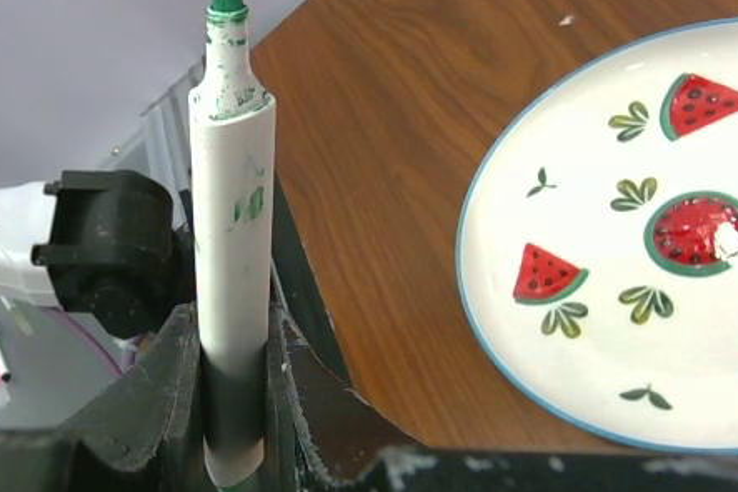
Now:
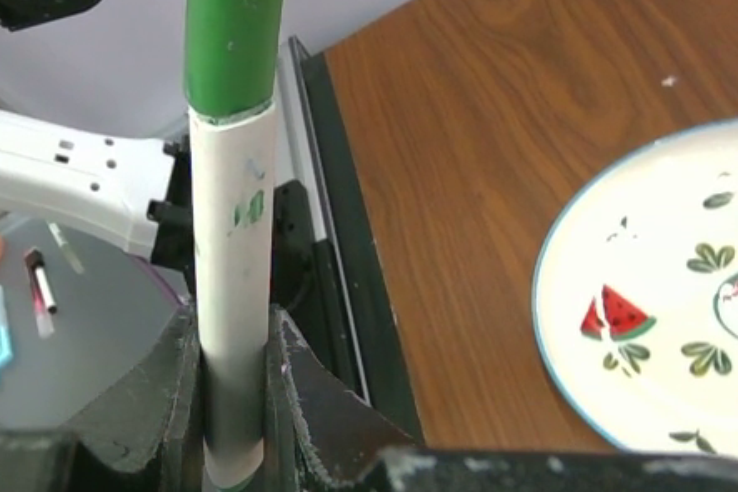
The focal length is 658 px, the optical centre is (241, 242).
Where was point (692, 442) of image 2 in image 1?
[644, 399]
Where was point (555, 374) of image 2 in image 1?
[490, 350]
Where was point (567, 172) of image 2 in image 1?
[479, 133]
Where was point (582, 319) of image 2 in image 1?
[513, 285]
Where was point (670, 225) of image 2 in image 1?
[588, 167]
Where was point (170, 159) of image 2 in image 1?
[52, 198]
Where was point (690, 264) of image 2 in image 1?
[614, 204]
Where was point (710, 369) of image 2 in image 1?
[651, 314]
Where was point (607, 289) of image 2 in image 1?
[533, 248]
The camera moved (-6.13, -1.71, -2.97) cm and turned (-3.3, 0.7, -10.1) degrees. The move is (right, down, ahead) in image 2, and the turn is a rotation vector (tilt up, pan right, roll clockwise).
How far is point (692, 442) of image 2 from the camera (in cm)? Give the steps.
Same point in image 1: (644, 399)
Lens distortion: small
Corrected for the turn = (644, 399) rotated by (3.3, -0.7, 10.1) degrees = (598, 424)
Shift in x = 598 - 692 = -94 px
Pixels from centre = 598 - 241 = 357 px
Depth = (focal length × move right - pixels from centre × move ahead) / shift = (658 × (-6.13) - 357 × (-2.97)) / (-94) = (-4033.54 - (-1060.29)) / (-94) = -2973.25 / (-94) = 31.6 cm
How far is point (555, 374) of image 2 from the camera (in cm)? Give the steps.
Same point in image 1: (490, 350)
Lens distortion: small
Corrected for the turn = (490, 350) rotated by (3.3, -0.7, 10.1) degrees = (459, 352)
Shift in x = 459 - 555 = -96 px
Pixels from centre = 459 - 241 = 218 px
Depth = (focal length × move right - pixels from centre × move ahead) / shift = (658 × (-6.13) - 218 × (-2.97)) / (-96) = (-4033.54 - (-647.46)) / (-96) = -3386.08 / (-96) = 35.3 cm
